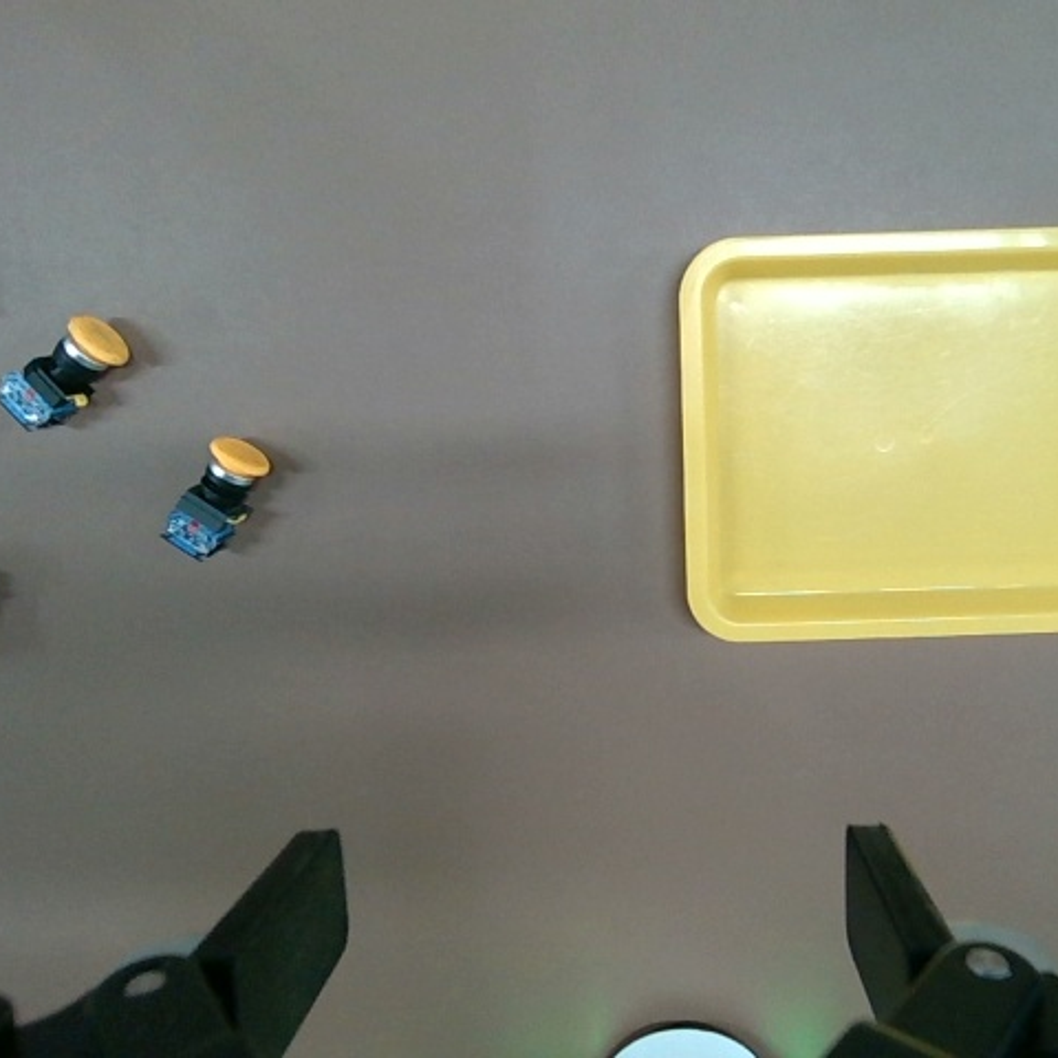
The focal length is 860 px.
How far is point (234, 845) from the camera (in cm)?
65.3
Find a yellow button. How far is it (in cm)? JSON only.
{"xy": [239, 457], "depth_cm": 55.6}
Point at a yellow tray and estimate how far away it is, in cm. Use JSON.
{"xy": [940, 424], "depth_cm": 57.5}
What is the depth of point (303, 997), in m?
0.129
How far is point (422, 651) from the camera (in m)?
0.615
